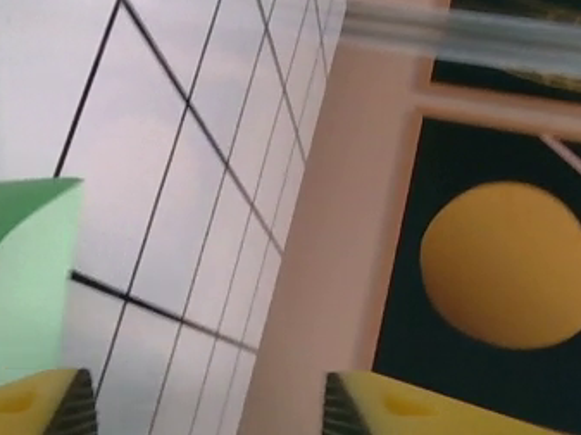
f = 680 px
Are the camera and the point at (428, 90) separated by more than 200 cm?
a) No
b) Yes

a) No

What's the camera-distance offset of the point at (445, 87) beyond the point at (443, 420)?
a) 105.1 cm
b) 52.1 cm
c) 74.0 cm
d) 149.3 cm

c) 74.0 cm

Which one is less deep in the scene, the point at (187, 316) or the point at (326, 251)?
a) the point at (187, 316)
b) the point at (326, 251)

a) the point at (187, 316)

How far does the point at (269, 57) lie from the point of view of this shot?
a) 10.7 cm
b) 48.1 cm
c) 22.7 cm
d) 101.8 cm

b) 48.1 cm

